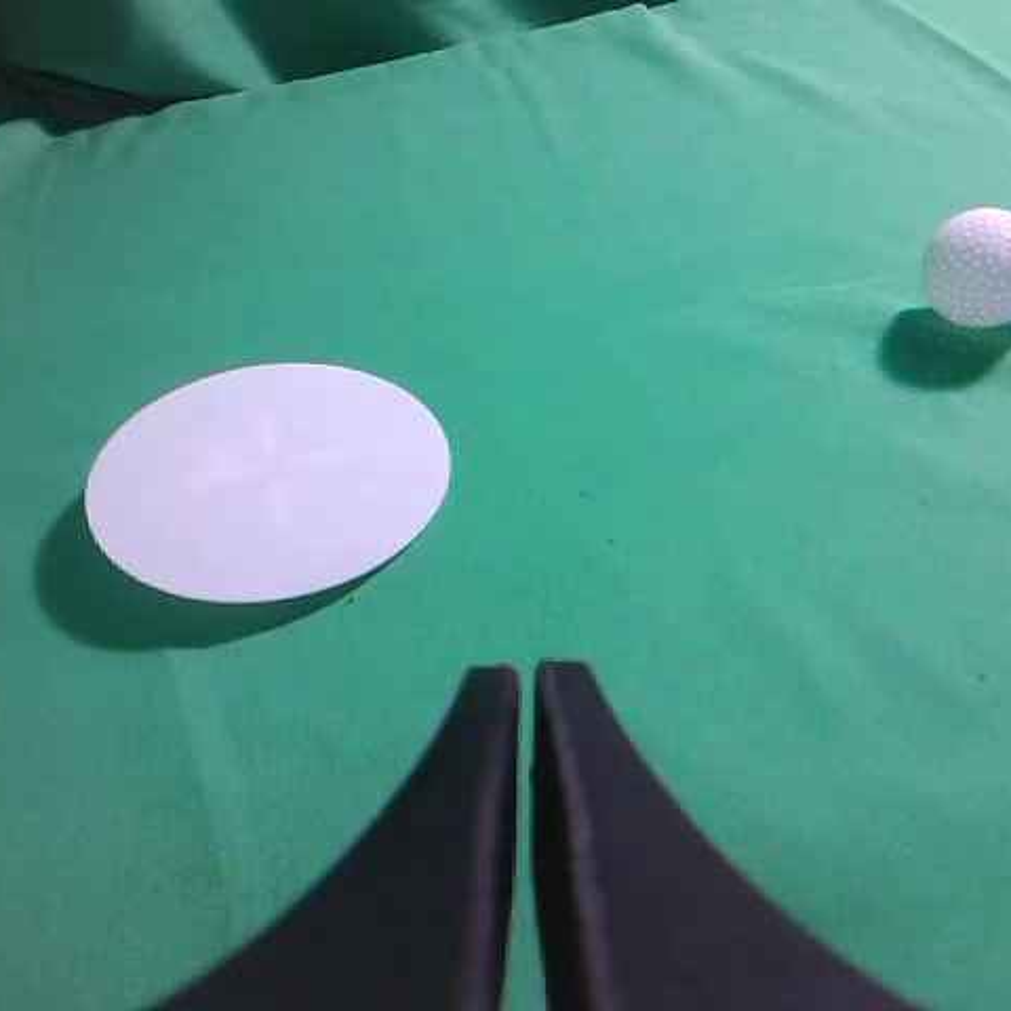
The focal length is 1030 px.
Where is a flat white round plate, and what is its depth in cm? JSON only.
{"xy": [270, 481], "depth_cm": 34.8}
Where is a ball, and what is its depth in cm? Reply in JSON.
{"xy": [986, 266], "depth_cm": 34.8}
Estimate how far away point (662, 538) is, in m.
0.31
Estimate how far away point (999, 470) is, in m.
0.31
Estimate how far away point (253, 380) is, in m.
0.39
